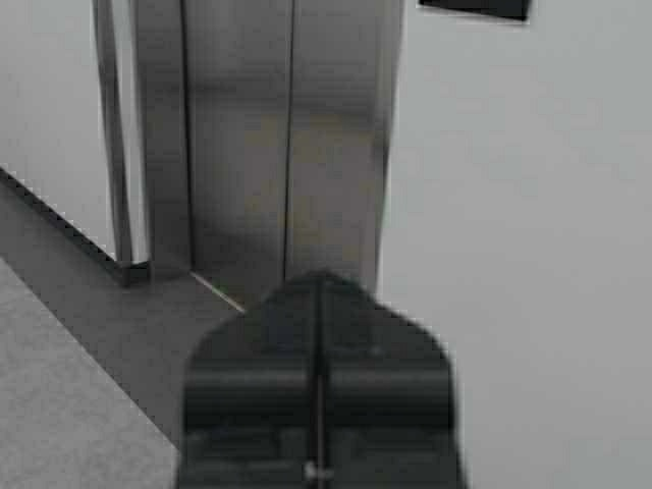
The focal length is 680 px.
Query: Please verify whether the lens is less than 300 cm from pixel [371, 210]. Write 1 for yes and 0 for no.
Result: 1
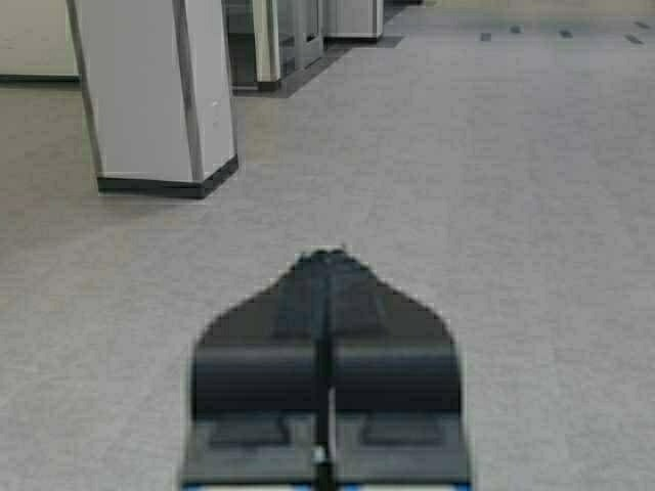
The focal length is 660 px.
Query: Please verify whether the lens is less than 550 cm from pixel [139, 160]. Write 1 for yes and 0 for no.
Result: 1
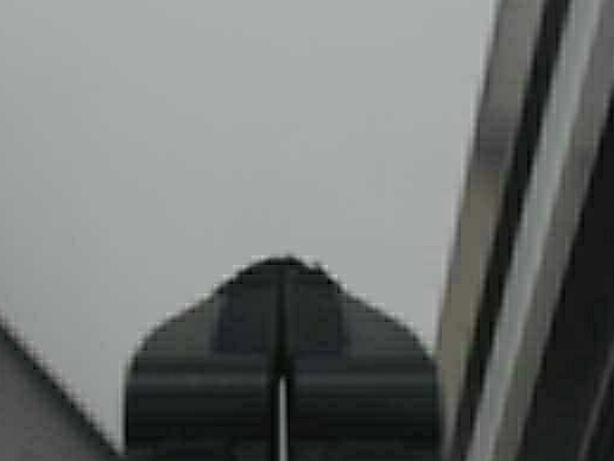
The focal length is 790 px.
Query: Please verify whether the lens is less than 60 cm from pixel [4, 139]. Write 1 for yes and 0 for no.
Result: 0
